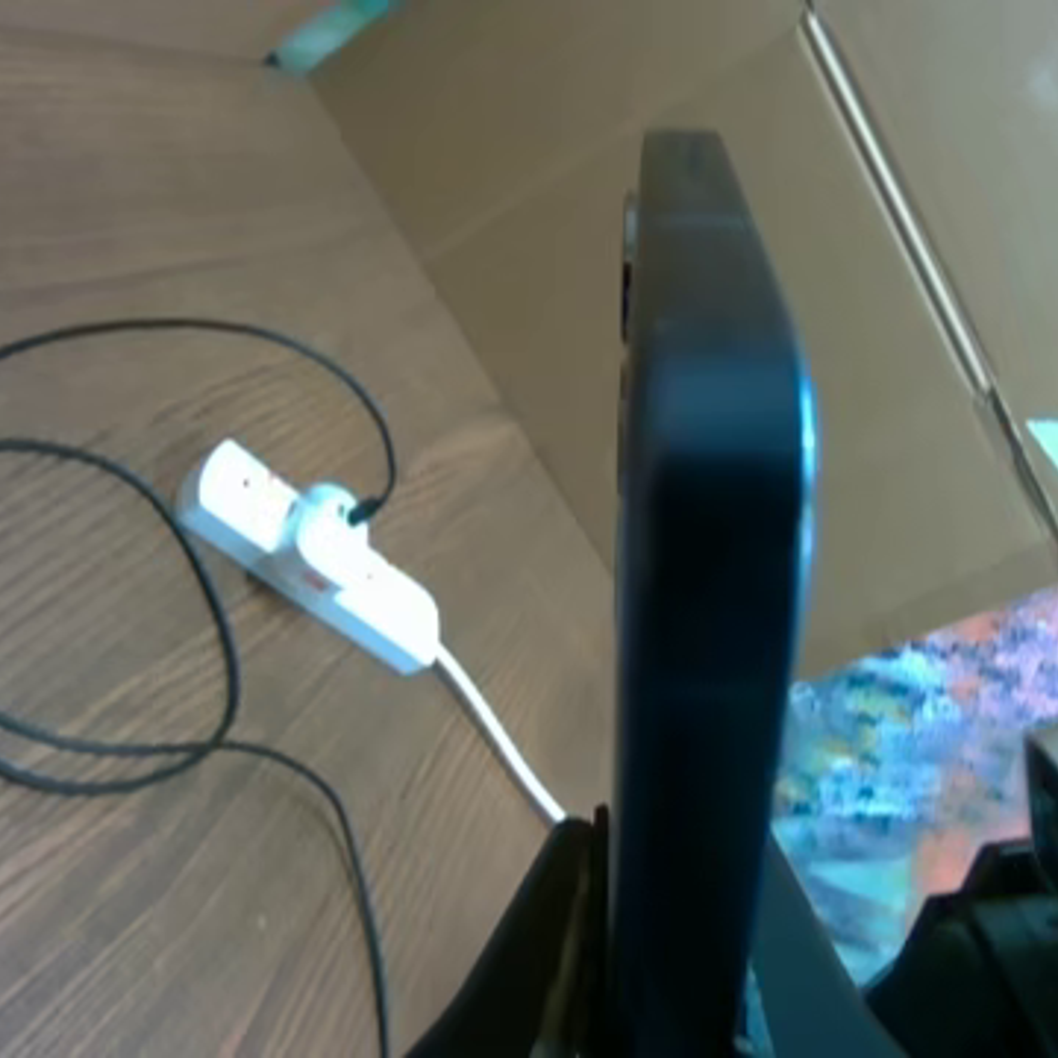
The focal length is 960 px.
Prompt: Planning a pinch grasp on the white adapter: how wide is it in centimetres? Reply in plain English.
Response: It's about 6.9 cm across.

